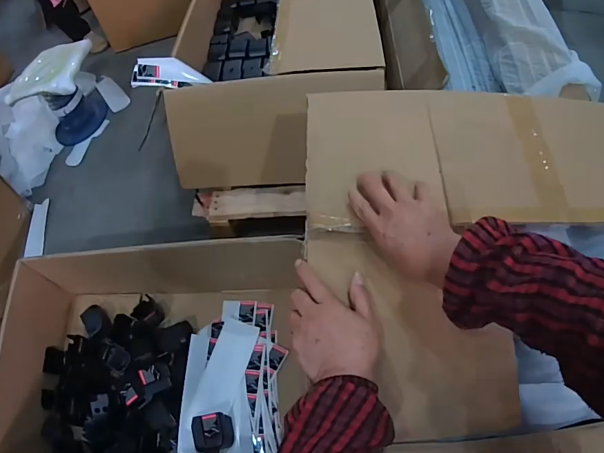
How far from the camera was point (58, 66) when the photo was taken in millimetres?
1090

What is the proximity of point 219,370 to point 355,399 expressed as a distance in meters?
0.562

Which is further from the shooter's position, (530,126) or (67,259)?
(67,259)

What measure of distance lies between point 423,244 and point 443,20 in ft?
3.217

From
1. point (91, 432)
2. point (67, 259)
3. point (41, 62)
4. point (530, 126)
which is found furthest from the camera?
point (41, 62)

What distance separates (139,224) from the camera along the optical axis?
42.78 inches

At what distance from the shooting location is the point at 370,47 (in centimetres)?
81.8

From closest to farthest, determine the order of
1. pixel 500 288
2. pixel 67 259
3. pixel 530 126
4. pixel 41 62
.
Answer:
pixel 500 288
pixel 530 126
pixel 67 259
pixel 41 62

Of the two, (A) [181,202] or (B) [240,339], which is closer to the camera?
(B) [240,339]

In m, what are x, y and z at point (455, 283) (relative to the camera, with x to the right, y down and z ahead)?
(0.136, 0.049, 0.357)

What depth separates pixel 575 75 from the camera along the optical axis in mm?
685

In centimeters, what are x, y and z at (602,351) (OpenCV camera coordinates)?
(20.4, 8.2, 22.5)

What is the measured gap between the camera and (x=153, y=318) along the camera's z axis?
2.954 ft

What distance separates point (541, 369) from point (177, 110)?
81.5cm

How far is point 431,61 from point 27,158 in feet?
4.335

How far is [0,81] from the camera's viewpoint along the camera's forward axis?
5.162 ft

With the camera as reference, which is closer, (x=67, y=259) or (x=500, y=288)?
(x=500, y=288)

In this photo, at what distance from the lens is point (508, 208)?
1.554 feet

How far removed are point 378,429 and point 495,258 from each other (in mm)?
181

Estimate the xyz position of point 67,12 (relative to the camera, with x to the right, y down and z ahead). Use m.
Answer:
(-1.046, -0.977, 1.516)

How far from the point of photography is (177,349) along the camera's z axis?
0.887 m

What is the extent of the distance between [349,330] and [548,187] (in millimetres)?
320

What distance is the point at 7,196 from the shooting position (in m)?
1.041
